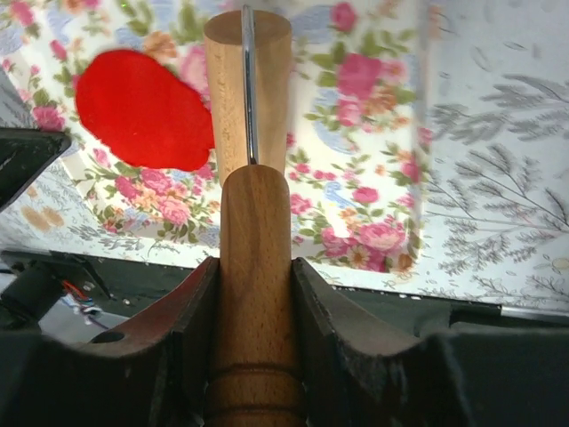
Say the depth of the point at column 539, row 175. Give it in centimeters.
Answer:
The scene depth at the point at column 539, row 175 is 21.4 centimeters.
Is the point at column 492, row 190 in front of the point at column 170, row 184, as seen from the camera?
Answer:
yes
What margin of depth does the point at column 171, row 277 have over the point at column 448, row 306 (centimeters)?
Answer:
The additional distance from the camera to the point at column 171, row 277, beyond the point at column 448, row 306, is 12.1 centimeters.
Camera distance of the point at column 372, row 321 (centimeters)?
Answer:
In this image, the depth of the point at column 372, row 321 is roughly 8.6 centimeters.
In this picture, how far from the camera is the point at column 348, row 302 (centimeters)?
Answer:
The distance between the lens and the point at column 348, row 302 is 9.8 centimeters.
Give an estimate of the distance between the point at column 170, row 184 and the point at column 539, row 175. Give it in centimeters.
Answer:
The point at column 539, row 175 lies at a distance from the point at column 170, row 184 of about 25.3 centimeters.
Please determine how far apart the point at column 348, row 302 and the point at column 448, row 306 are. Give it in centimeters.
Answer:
The distance from the point at column 348, row 302 to the point at column 448, row 306 is 23.7 centimeters.
